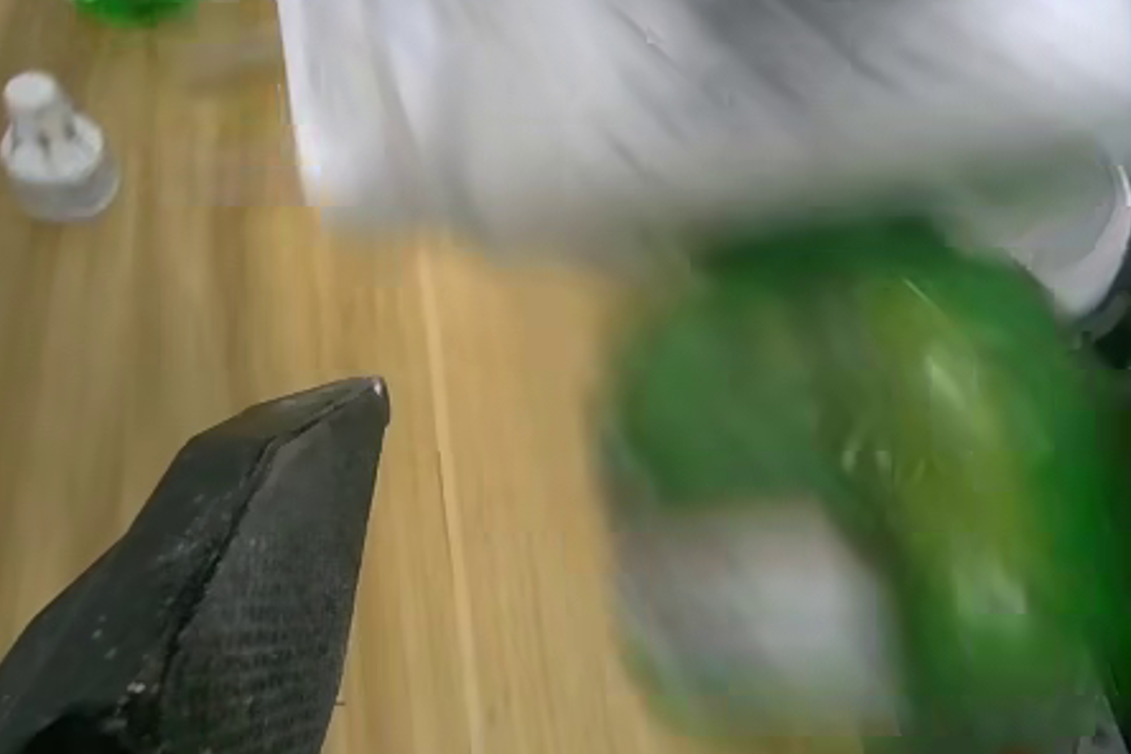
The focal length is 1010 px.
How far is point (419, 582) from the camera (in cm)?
25.9
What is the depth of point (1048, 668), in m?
0.081
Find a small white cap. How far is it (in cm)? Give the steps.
Location: (57, 149)
Edge pixels: (18, 74), (84, 220)
Apparent size = sqrt((84 - 18)^2 + (220 - 74)^2) = 160 px
True size ≈ 4.6 cm
Distance = focal length * true size / apparent size = 1010 * 4.6 / 160 = 29.0 cm
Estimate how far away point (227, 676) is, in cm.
6.5
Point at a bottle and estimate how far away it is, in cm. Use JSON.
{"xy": [877, 482], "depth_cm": 8.2}
